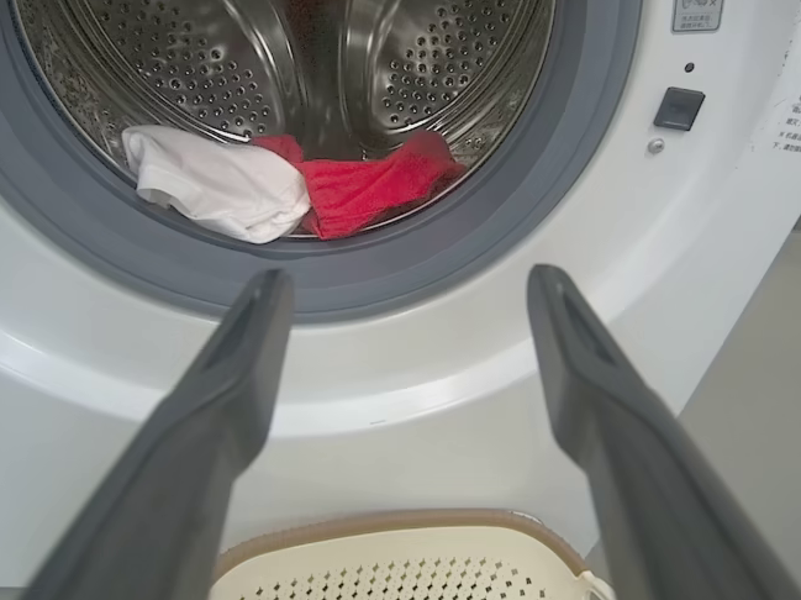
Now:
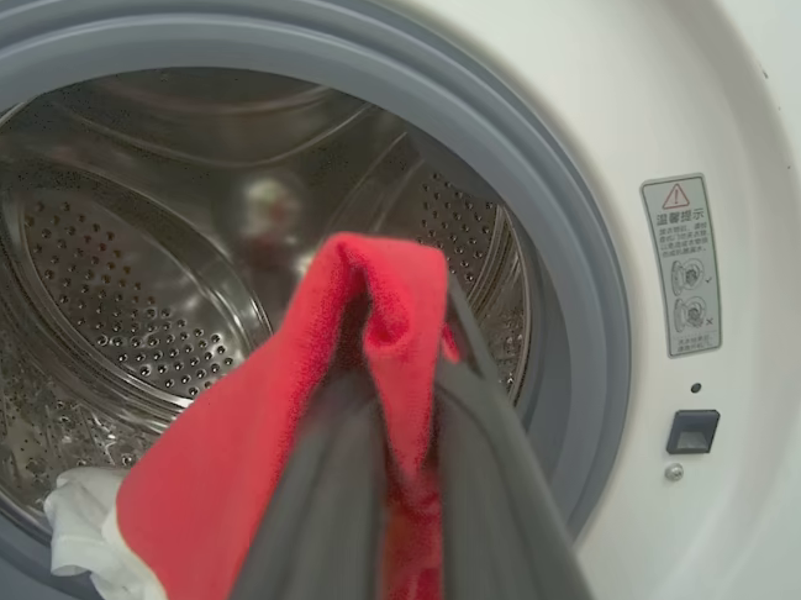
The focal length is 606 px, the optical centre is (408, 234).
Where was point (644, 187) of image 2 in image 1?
out of view
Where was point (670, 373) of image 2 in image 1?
[670, 49]
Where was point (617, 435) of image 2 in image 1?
[614, 100]
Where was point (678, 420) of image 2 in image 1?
[668, 96]
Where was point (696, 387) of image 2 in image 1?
[690, 66]
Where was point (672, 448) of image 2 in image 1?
[658, 122]
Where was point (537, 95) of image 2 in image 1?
out of view
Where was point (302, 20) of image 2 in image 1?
out of view
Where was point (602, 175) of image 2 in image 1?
out of view
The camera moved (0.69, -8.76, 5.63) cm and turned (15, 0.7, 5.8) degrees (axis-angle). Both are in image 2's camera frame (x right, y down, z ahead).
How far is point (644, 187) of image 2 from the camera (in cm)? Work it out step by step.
Same point in image 1: out of view, so can't triangulate
Depth ≈ 23.8 cm
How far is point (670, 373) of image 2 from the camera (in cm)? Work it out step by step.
Same point in image 1: (670, 49)
Lens distortion: small
Corrected for the turn = (670, 49) rotated by (-15, -0.7, -5.8) degrees = (638, 190)
Disparity in y = 190 - 373 = -183 px
Pixels from centre = 190 - 234 = -44 px
Depth = (focal length × move down - pixels from centre × move ahead) / disparity = (606 × (-8.76) - (-44) × 5.63) / (-183) = (-5308.56 - (-247.72)) / (-183) = -5060.84 / (-183) = 27.7 cm
